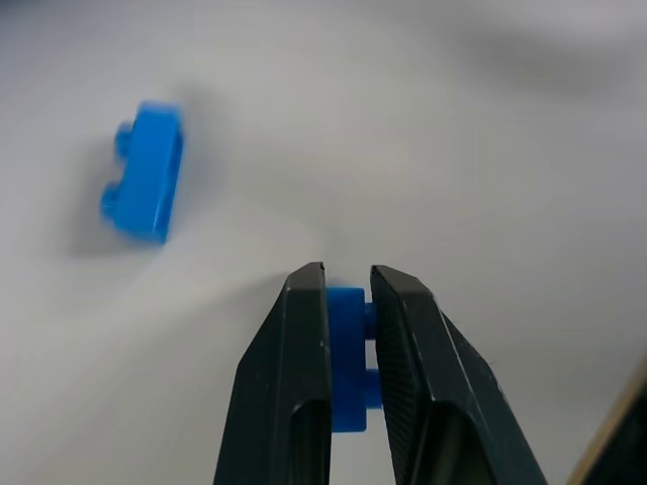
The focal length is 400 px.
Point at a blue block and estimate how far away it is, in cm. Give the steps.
Pixel: (350, 356)
Endpoints: (352, 287), (357, 431)
Size in the image = sqrt((357 - 352)**2 + (431 - 287)**2) = 144 px
Actual size ~ 3.2 cm
Depth = focal length * actual size / size in the image = 400 * 3.2 / 144 = 8.9 cm
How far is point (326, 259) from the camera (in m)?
0.110
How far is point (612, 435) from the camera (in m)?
0.109
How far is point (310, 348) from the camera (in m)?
0.065
